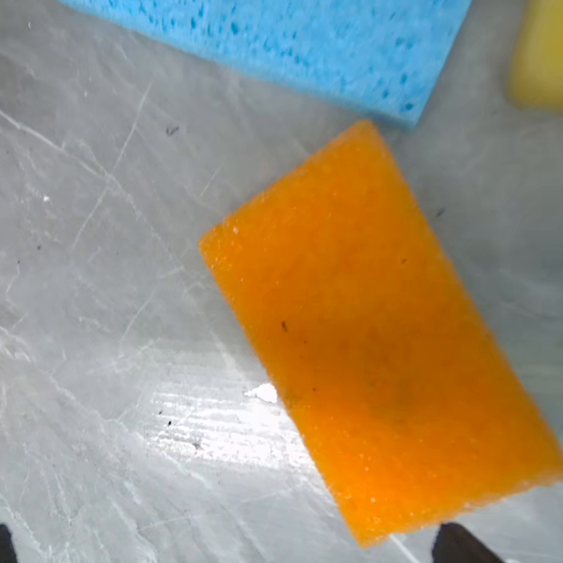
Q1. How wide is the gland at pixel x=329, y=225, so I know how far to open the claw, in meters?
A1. I can't see the gland here.

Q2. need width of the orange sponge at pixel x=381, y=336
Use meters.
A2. 0.067 m

